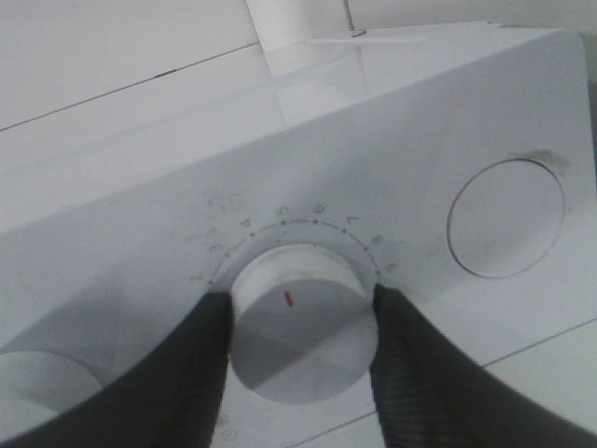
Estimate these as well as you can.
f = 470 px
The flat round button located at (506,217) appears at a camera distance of 13.4 centimetres.
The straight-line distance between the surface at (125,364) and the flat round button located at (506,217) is 11.3 centimetres.
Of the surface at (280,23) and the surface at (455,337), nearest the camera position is the surface at (455,337).
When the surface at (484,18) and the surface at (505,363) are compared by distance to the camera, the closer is the surface at (505,363).
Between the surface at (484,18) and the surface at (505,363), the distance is 13.3 centimetres.
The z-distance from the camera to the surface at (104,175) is 13.3 centimetres.
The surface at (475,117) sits 12.3 centimetres from the camera.
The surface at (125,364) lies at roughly 12.6 centimetres from the camera.
